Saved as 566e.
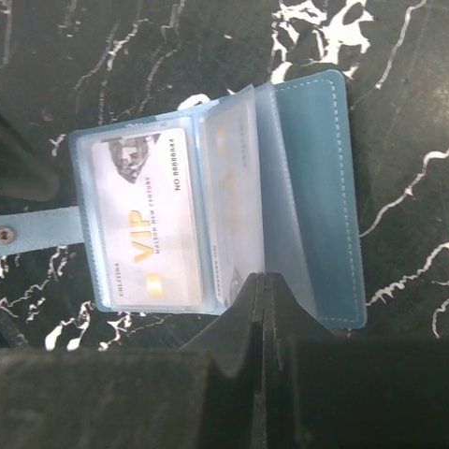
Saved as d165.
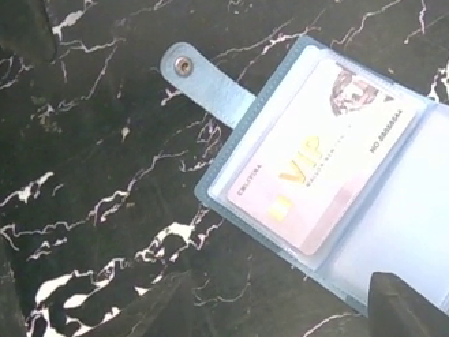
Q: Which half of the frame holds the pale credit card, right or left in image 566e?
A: left
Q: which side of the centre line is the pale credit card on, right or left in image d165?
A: right
